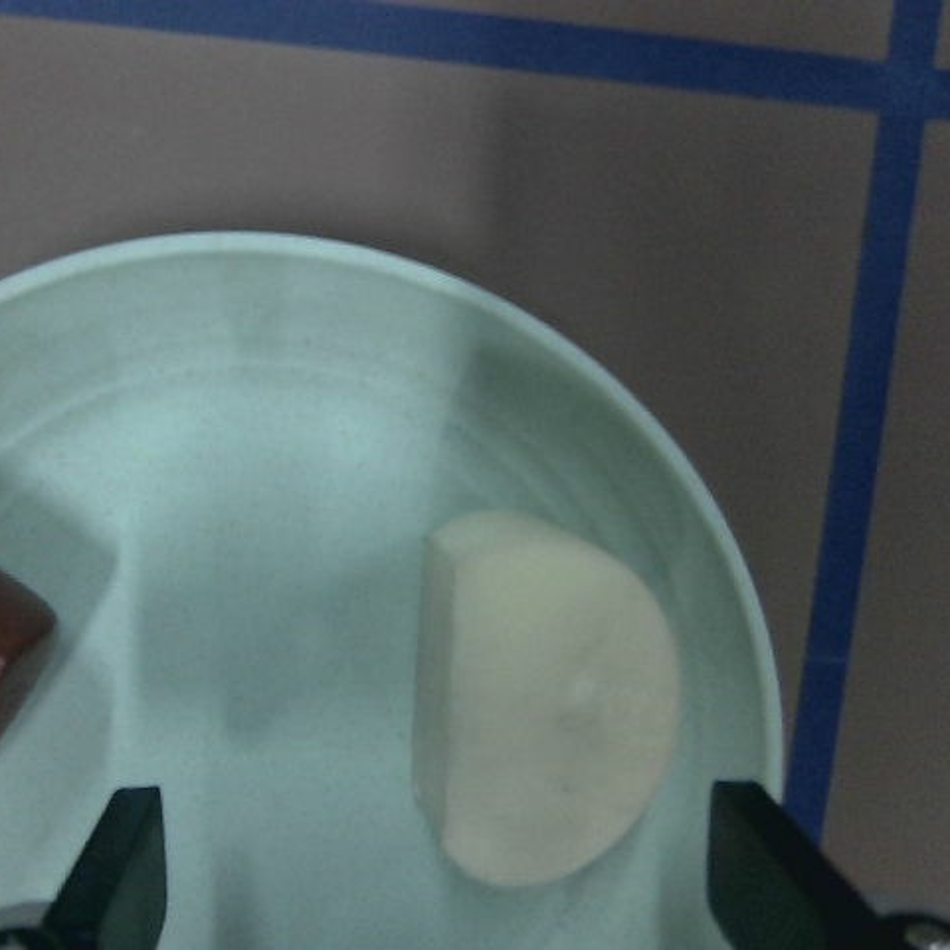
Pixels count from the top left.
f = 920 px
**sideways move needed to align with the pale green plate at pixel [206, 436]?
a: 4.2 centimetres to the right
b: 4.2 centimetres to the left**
b

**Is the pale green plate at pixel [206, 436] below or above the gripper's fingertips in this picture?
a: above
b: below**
a

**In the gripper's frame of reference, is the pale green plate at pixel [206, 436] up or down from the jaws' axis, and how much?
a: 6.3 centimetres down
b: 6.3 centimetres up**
b

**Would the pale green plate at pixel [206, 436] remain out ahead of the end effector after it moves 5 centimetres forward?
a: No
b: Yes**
a

